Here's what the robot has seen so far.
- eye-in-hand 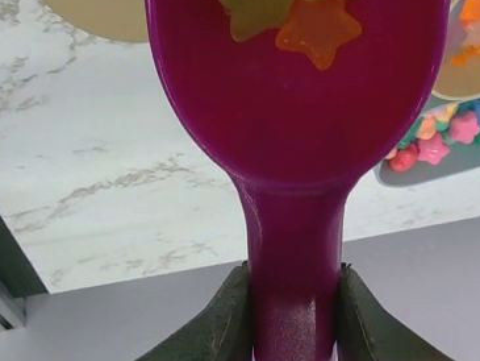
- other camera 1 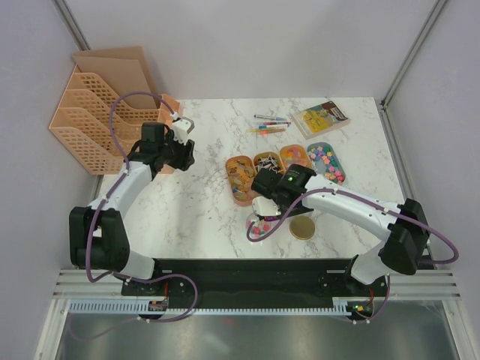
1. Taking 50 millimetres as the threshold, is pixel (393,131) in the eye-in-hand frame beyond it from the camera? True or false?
True
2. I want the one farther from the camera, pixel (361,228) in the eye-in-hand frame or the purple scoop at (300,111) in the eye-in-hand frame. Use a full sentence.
For pixel (361,228) in the eye-in-hand frame versus the purple scoop at (300,111) in the eye-in-hand frame, the deeper object is pixel (361,228) in the eye-in-hand frame.
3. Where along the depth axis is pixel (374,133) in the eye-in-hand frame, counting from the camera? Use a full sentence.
Relative to the camera, pixel (374,133) in the eye-in-hand frame sits at a depth of 105 millimetres.
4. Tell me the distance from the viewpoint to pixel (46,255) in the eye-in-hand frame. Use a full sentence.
The z-distance from the camera to pixel (46,255) in the eye-in-hand frame is 438 millimetres.
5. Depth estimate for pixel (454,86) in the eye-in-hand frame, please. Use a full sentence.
In camera coordinates, pixel (454,86) in the eye-in-hand frame has a depth of 283 millimetres.
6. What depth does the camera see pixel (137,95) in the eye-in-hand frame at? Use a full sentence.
The distance from the camera to pixel (137,95) in the eye-in-hand frame comes out to 294 millimetres.
